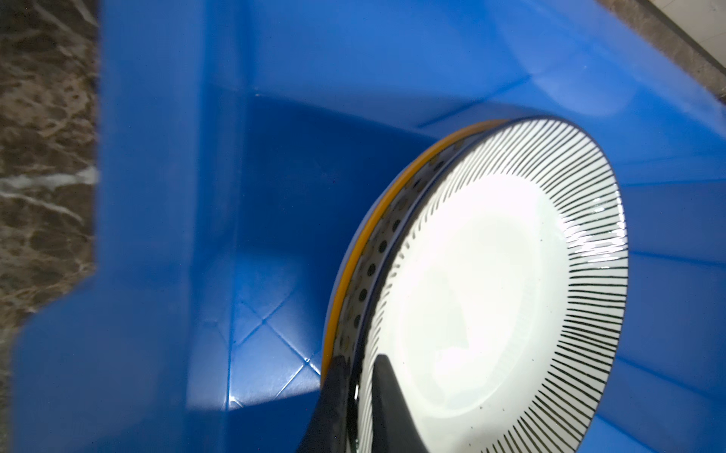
Name the horizontal side of the striped-rim plate at pixel 491,294, as seen in the picture, where the gripper is. Return JSON. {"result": "left"}
Compared with the striped-rim plate at pixel 491,294, is the dotted-rim plate at pixel 371,270 further right or left in the photo? Return JSON. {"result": "left"}
